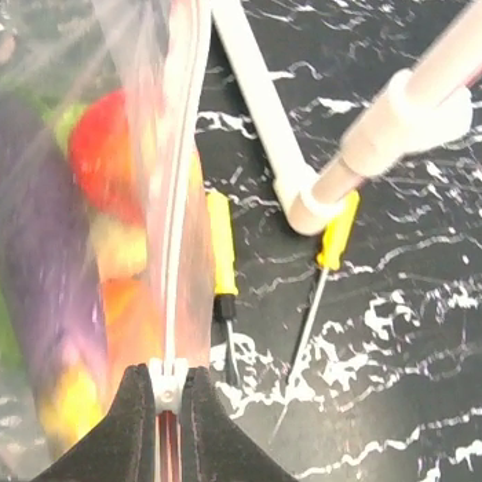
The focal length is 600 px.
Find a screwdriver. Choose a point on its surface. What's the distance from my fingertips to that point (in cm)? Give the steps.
Where the fingertips would meet: pixel (171, 377), depth ≈ 14.9 cm
Screwdriver: pixel (227, 295), depth ≈ 44.6 cm
Forward = object depth − fingertip depth = 44.6 − 14.9 = 29.7 cm
Right of the fingertips ≈ 3.9 cm
Down from the fingertips ≈ -2.3 cm
Straight-line distance = √(forward² + right² + down²) = √(29.7² + 3.9² + (-2.3)²) = 30.0 cm
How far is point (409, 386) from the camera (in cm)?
45.4
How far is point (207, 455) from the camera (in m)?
0.088
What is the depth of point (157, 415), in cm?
10.8
